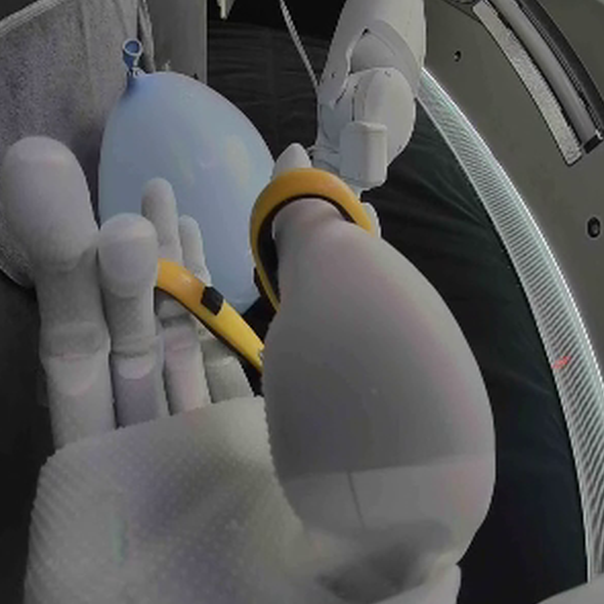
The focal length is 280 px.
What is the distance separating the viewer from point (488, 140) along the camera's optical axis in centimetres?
138.4

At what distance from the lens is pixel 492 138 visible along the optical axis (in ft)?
4.455

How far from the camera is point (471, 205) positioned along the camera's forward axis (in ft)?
4.735

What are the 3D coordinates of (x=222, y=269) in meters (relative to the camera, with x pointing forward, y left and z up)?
(0.200, 0.060, 0.019)

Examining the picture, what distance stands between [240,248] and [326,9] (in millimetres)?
2610

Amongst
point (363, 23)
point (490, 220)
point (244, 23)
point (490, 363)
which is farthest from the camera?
point (244, 23)

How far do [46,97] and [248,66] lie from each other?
5.942 ft

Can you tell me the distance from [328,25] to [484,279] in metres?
2.124

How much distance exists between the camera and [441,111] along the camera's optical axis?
1692mm

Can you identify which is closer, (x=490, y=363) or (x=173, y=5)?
(x=173, y=5)

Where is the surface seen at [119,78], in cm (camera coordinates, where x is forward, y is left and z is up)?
(18.8, 17.1, 17.0)

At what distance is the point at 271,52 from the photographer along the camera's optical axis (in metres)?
1.670

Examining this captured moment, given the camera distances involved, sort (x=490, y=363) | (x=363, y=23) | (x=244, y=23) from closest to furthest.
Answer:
(x=363, y=23), (x=490, y=363), (x=244, y=23)

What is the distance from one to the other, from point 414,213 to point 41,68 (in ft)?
4.530

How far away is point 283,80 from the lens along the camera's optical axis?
59.35 inches

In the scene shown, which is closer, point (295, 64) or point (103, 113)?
point (103, 113)

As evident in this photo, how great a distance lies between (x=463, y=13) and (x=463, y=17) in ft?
0.094

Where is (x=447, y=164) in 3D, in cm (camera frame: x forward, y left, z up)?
(156.2, -95.3, 67.7)

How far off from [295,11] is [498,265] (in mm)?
2186

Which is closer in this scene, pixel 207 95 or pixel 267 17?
pixel 207 95

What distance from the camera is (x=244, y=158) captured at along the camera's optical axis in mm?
191

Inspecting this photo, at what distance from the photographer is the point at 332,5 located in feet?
6.014

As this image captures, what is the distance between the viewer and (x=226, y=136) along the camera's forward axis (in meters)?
0.179
